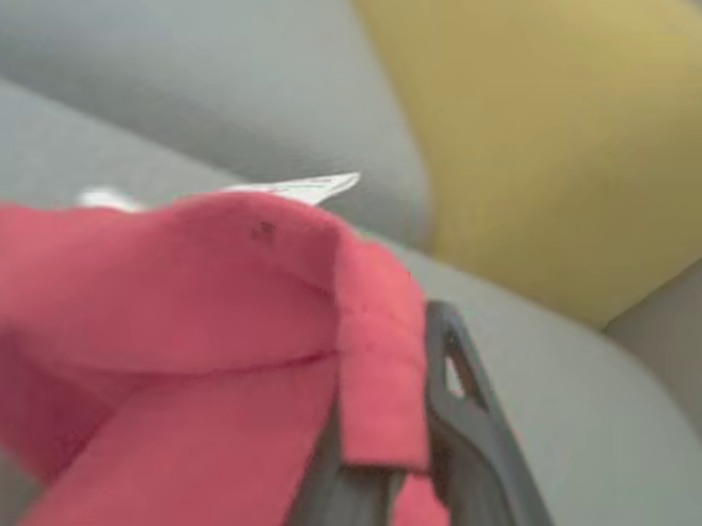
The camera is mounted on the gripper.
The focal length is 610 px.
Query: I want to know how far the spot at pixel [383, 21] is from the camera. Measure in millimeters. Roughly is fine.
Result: 1008
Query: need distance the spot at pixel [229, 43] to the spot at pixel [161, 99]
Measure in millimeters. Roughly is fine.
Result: 100
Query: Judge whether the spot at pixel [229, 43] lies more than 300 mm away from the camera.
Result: Yes.
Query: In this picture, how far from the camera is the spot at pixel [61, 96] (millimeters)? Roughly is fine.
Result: 466
